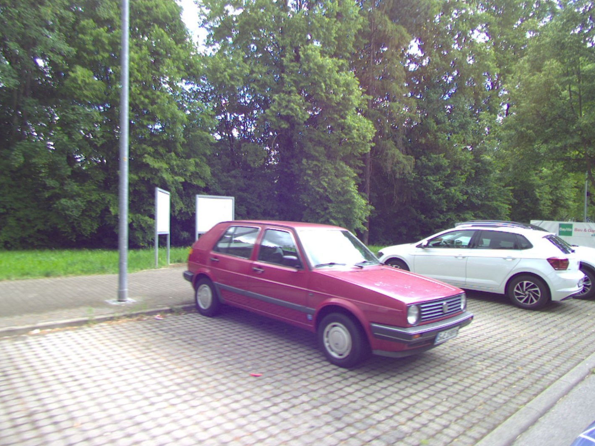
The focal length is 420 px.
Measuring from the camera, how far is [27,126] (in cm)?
1864

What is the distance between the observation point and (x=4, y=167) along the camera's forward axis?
17503mm

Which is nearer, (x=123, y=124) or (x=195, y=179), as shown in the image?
(x=123, y=124)

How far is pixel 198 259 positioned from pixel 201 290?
1.51ft

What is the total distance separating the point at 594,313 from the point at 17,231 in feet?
67.1

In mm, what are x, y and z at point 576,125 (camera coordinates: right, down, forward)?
(9189, -3118, 14918)

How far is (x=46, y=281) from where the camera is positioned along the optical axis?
731 centimetres

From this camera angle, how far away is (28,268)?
8.26m

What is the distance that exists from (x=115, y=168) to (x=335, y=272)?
62.1ft

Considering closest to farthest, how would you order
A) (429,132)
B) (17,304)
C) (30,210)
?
(17,304) < (30,210) < (429,132)

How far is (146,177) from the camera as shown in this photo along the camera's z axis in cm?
1794

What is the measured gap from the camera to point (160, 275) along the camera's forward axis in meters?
8.71

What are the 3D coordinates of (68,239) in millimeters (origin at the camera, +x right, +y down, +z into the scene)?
(-11009, 750, 19126)

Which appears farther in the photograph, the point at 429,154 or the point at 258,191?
the point at 429,154

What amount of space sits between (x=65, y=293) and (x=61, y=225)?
12318 millimetres

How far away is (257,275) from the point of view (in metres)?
5.29

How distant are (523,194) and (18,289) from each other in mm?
33181

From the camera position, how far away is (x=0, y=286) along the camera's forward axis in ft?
22.3

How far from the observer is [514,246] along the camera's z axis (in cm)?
848

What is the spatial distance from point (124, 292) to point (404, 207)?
2279 centimetres

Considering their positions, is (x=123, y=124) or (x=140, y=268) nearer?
(x=123, y=124)

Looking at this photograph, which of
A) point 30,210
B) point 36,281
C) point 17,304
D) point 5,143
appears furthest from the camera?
point 5,143

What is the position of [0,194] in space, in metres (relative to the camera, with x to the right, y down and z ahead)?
(-13.19, -1.23, 17.43)
